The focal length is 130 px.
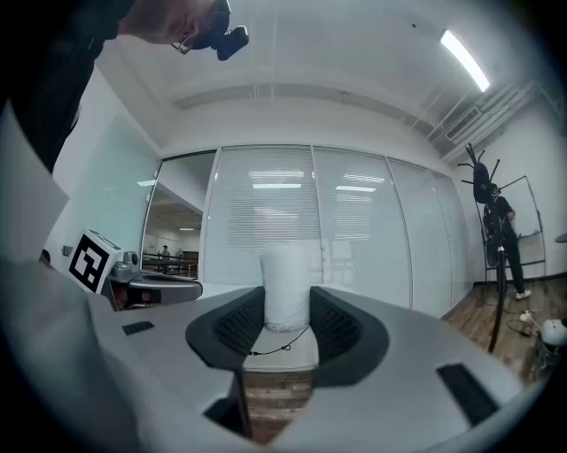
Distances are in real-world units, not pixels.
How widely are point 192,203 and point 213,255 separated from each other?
205.8 centimetres

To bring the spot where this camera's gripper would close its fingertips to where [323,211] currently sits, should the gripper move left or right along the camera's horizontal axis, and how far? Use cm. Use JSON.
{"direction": "right", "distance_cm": 37.3}

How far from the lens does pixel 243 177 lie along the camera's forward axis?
1.326m

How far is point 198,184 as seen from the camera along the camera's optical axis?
2.578m

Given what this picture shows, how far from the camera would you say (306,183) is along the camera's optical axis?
132.2 centimetres

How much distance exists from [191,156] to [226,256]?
54.97 inches

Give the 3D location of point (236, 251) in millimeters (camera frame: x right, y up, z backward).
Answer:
(-434, -252, -1146)

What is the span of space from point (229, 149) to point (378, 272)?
211.9cm

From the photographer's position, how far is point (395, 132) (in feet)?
5.224

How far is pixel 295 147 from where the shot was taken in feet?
4.710

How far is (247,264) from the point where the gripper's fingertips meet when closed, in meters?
1.112

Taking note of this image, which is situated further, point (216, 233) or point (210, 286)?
point (216, 233)

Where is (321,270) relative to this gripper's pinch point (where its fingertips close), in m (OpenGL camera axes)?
(0.322, -0.358, -1.012)

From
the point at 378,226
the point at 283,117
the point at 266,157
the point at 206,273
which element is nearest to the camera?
the point at 206,273

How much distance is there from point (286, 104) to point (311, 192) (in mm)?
1530

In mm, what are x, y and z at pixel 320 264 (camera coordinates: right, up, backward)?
(308, -366, -1131)

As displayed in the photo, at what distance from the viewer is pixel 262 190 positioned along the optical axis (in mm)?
1295

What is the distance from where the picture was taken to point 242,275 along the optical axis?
3.605 ft

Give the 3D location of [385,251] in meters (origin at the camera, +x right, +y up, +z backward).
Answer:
(1.022, -0.286, -1.159)

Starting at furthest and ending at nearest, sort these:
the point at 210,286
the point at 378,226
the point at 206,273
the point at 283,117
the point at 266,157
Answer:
the point at 283,117
the point at 266,157
the point at 378,226
the point at 206,273
the point at 210,286

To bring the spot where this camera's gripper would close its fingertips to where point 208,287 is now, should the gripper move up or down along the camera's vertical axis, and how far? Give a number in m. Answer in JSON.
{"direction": "down", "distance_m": 0.454}

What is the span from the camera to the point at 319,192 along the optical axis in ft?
4.236

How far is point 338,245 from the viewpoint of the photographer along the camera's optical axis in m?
1.167

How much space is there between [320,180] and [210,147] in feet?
4.561

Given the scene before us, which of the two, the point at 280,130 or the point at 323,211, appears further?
the point at 280,130

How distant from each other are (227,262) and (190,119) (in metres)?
2.269

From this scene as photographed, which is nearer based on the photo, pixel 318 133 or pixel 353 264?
pixel 353 264
